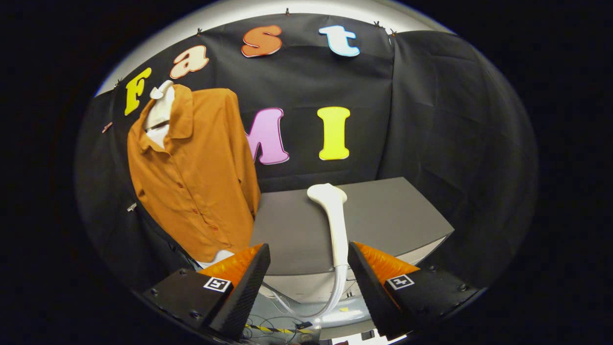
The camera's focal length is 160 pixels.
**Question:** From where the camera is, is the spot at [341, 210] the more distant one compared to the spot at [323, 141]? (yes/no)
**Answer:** No.

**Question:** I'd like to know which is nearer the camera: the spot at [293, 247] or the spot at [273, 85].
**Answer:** spot at [293, 247]

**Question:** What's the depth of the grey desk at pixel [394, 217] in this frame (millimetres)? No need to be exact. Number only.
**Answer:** 365

